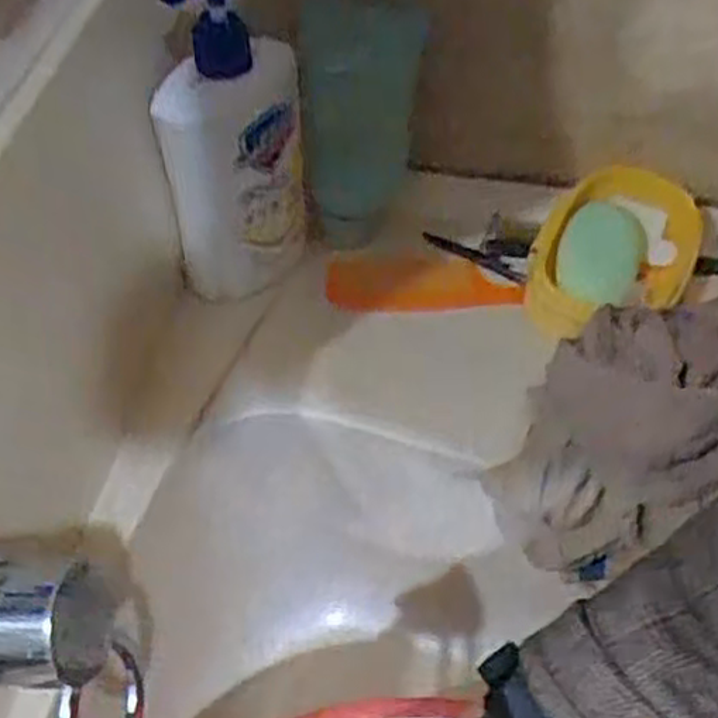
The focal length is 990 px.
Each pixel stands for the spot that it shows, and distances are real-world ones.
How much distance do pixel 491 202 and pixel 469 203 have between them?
15 millimetres

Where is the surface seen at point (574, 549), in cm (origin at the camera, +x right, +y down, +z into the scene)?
(11.9, 10.4, 53.0)

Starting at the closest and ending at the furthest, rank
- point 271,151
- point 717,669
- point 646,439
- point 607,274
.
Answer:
point 717,669, point 646,439, point 271,151, point 607,274

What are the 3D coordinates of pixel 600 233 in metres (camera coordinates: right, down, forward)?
(0.153, -0.079, 0.625)

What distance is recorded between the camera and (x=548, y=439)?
1.781ft

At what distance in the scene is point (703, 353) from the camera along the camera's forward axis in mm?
498

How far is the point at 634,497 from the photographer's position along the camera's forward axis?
19.39 inches

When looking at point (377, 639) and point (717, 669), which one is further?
point (377, 639)

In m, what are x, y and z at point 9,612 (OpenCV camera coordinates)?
(-0.121, 0.088, 0.345)

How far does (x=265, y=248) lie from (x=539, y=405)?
187 mm

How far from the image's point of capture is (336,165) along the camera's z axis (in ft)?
2.07

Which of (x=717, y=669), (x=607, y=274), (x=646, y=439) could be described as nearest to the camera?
(x=717, y=669)

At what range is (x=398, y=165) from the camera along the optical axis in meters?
0.66

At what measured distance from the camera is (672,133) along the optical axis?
633 millimetres

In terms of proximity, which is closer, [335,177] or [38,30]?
[38,30]

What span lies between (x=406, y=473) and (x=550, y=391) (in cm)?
10.1

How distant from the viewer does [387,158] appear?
2.128 feet

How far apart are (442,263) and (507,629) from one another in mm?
242

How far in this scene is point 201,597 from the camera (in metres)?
0.62

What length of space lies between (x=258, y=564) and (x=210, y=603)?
38 millimetres

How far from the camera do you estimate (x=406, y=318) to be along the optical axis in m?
0.63
